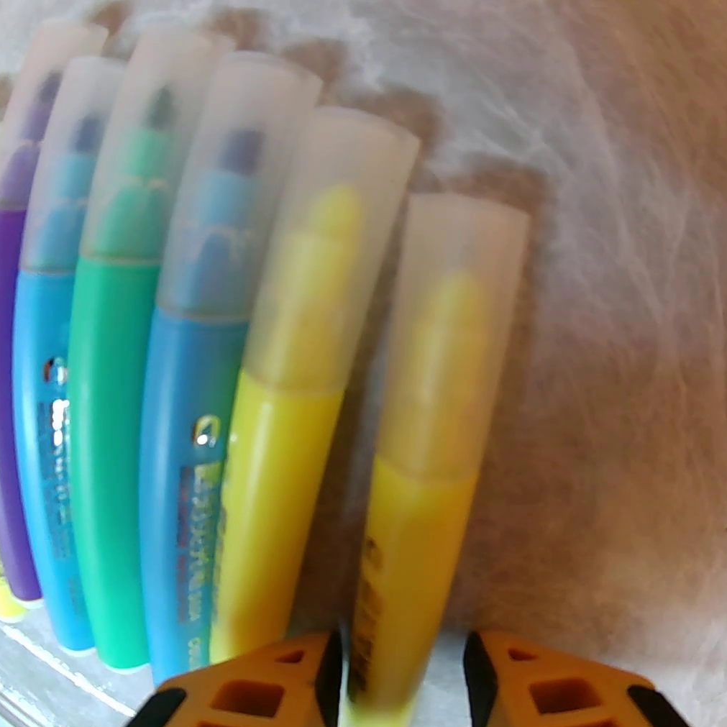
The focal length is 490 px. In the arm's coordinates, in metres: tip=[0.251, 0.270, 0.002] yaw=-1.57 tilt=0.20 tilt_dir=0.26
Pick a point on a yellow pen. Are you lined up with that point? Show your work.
Yellow pen: at (464, 244)
Where the gripper would land: (405, 635)
Gap right in the image ≈ 0.008 m
Gap up in the image ≈ 0.074 m
Image right, in the arm's axes = (cos(yaw), sin(yaw)) = (cos(-1.57), sin(-1.57)) = (0.001, -1.000)
Image up, in the arm's axes = (-sin(yaw), cos(yaw)) = (1.000, 0.001)
Move = gap right * image right + gap up * image up = 0.008 * (0.001, -1.000) + 0.074 * (1.000, 0.001) = (0.074, -0.008) m
Goal = tip + move = (0.251, 0.270) + (0.074, -0.008) = (0.325, 0.262) m
Length of the move = sqrt(0.074^2 + (-0.008)^2) = 0.074 m
Lined up (within 0.02 m)? 0.074 >= 0.02, so no
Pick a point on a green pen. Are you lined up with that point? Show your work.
Green pen: at (163, 88)
Where the gripper would land: (405, 635)
Gap right in the image ≈ -0.035 m
Gap up in the image ≈ 0.101 m
Image right, in the arm's axes = (cos(yaw), sin(yaw)) = (cos(-1.57), sin(-1.57)) = (0.001, -1.000)
Image up, in the arm's axes = (-sin(yaw), cos(yaw)) = (1.000, 0.001)
Move = gap right * image right + gap up * image up = -0.035 * (0.001, -1.000) + 0.101 * (1.000, 0.001) = (0.101, 0.035) m
Goal = tip + move = (0.251, 0.270) + (0.101, 0.035) = (0.352, 0.305) m
Length of the move = sqrt(0.101^2 + 0.035^2) = 0.107 m
Lined up (within 0.02 m)? 0.107 >= 0.02, so no
